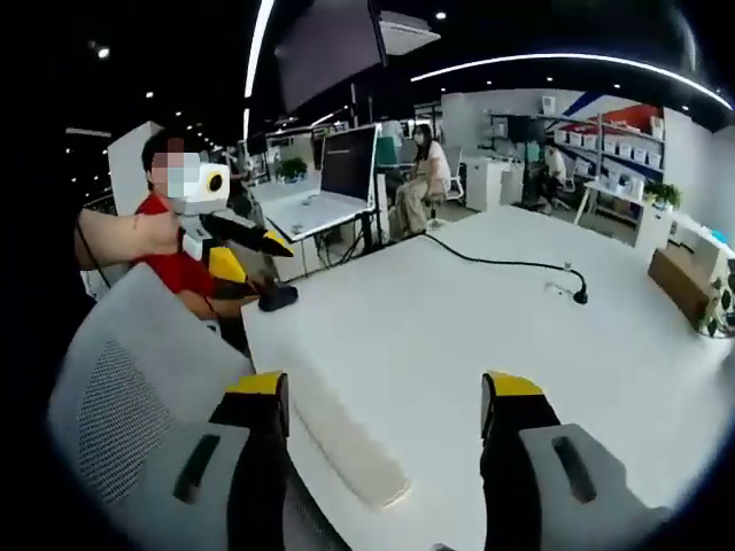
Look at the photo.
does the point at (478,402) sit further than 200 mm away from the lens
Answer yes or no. yes
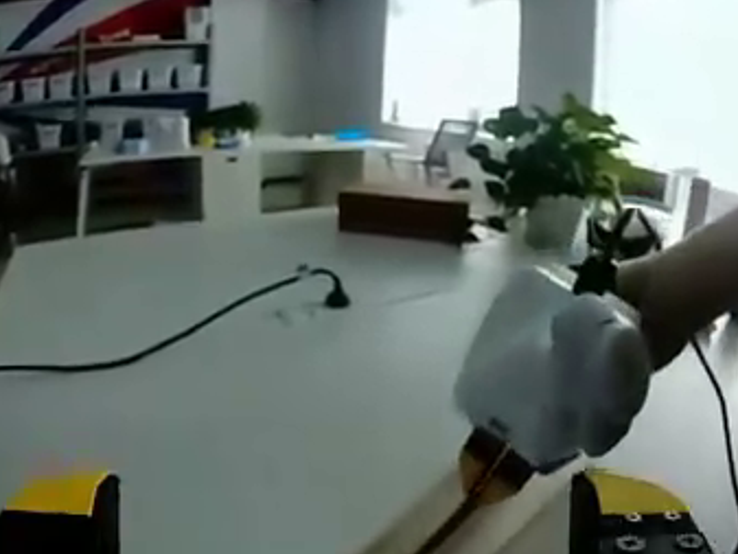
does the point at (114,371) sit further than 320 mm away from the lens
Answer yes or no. yes
